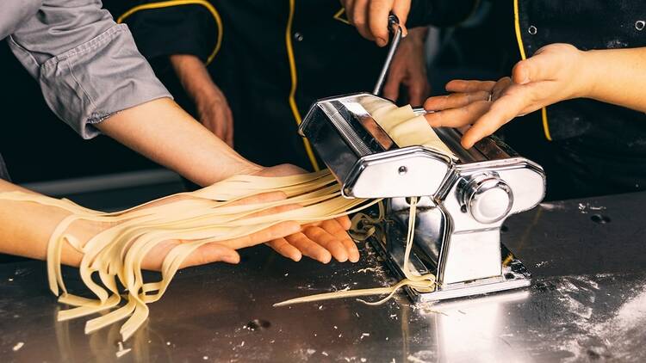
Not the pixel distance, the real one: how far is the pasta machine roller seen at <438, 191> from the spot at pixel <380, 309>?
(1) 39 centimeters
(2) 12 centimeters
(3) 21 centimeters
(2)
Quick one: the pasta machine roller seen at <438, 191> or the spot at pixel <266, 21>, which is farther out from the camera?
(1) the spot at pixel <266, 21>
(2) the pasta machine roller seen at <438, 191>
(1)
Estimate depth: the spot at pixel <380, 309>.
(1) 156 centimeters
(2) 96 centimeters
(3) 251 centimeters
(2)
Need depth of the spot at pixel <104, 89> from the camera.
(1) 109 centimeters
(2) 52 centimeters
(1)
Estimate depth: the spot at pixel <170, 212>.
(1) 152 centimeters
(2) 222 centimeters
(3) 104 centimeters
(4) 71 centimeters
(3)
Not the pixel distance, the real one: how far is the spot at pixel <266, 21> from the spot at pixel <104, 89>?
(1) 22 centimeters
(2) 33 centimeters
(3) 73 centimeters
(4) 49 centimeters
(2)
